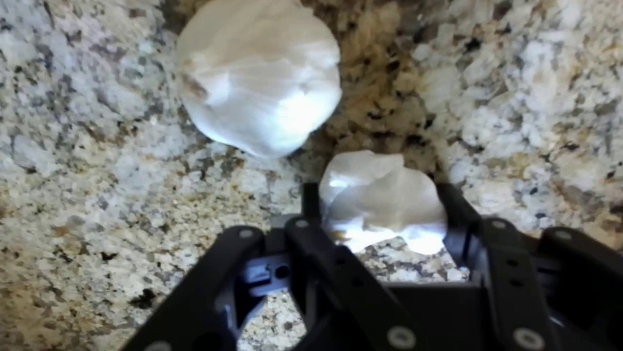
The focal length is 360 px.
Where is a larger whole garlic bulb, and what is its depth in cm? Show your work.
Pixel: (260, 77)
Edges: (179, 79), (339, 79)
Apparent size = 339 − 179 = 160 px
Physical size ≈ 5.3 cm
Depth = focal length × physical size ÷ apparent size = 360 × 5.3 ÷ 160 = 11.9 cm
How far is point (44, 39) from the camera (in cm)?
15.3
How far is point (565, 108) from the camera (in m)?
0.148
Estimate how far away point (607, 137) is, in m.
0.151
